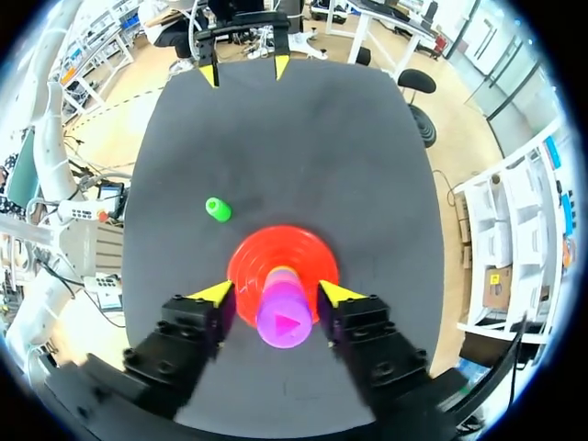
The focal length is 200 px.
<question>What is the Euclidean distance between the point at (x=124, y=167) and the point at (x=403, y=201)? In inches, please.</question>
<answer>66.5 inches</answer>
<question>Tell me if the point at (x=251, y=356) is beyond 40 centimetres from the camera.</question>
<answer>no</answer>
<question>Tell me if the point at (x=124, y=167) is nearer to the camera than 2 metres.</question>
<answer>yes</answer>
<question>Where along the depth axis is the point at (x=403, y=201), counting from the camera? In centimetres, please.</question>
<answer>31.5 centimetres</answer>
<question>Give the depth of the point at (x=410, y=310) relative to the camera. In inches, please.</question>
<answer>10.6 inches</answer>
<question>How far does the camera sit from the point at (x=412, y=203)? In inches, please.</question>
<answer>12.3 inches</answer>
